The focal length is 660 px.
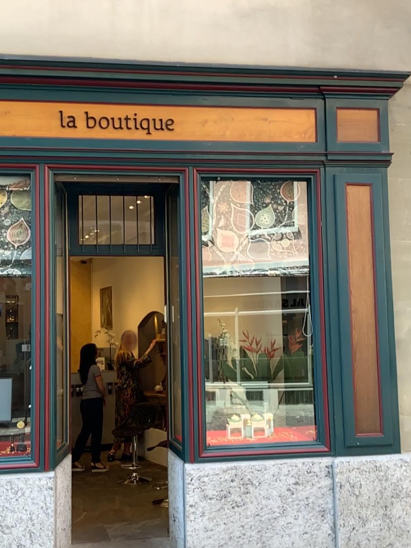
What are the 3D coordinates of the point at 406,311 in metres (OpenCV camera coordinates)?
(1.51, 0.28, 4.93)

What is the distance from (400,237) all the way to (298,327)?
1.02 meters

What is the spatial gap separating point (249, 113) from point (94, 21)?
1282 mm

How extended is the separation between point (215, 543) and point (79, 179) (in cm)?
272

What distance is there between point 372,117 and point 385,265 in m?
1.12

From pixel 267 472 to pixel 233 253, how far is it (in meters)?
1.60

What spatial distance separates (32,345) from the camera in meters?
4.50

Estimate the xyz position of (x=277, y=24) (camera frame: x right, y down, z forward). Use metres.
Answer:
(0.54, -1.89, 5.03)

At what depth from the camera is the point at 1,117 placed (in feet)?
15.1

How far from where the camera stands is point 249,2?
5033 mm

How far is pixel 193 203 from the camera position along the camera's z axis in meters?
4.79

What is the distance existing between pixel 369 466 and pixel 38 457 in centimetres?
231

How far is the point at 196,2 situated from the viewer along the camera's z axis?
4963 mm

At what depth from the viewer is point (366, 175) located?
4.92m

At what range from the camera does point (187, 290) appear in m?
4.71

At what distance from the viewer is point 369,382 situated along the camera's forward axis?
476 centimetres

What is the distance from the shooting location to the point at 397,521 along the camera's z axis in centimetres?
467

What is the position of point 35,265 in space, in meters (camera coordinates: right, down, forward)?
(-1.16, -0.06, 4.54)
